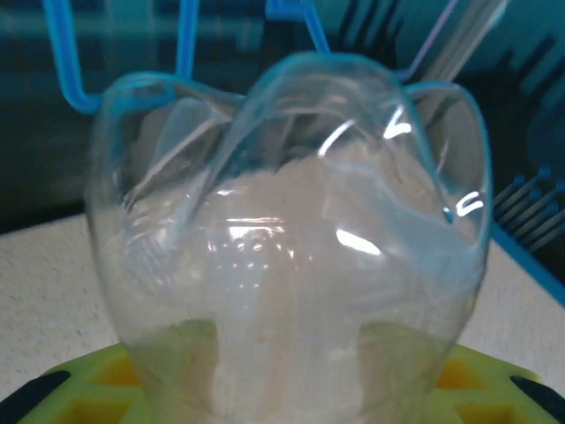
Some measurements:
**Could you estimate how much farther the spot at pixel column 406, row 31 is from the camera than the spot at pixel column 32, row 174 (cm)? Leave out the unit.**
19

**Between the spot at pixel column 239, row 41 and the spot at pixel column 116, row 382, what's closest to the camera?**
spot at pixel column 116, row 382

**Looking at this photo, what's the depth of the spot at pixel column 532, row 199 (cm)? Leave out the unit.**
64

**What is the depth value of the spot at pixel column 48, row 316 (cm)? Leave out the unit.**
35

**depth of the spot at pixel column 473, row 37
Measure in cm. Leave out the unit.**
63

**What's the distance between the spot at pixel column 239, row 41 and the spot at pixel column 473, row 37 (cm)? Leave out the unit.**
48

